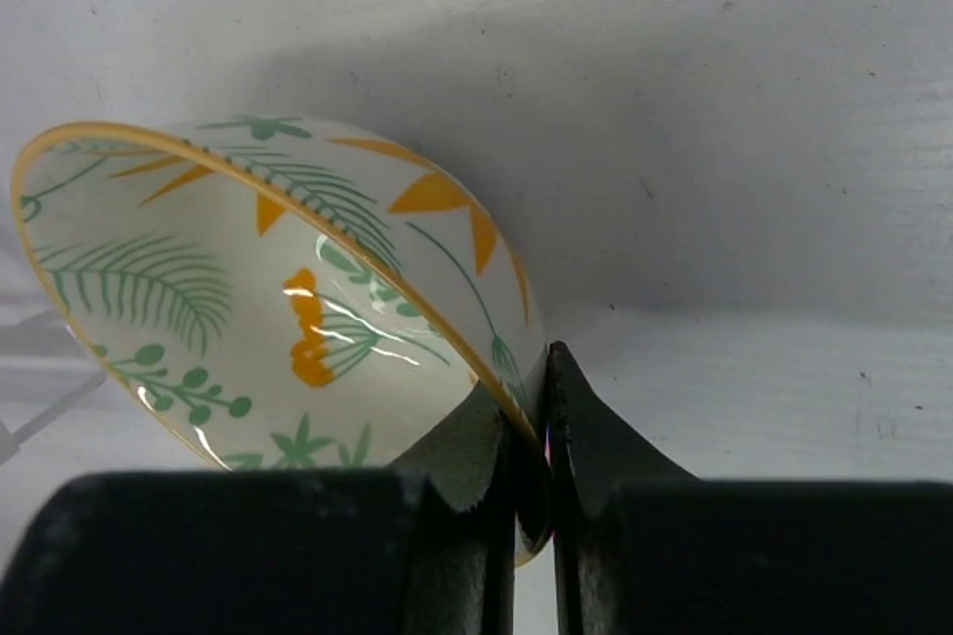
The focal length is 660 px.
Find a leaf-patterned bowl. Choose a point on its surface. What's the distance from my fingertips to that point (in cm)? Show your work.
Where the fingertips would meet: pixel (536, 339), depth ≈ 14.9 cm
Leaf-patterned bowl: pixel (287, 282), depth ≈ 17.2 cm
Ahead = object depth − fingertip depth = 17.2 − 14.9 = 2.3 cm
Right of the fingertips ≈ -6.6 cm
Down from the fingertips ≈ -1.2 cm
Distance = √(ahead² + right² + down²) = √(2.3² + (-6.6)² + (-1.2)²) = 7.1 cm
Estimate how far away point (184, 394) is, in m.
0.161
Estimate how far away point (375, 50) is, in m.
0.148
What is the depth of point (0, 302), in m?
0.256
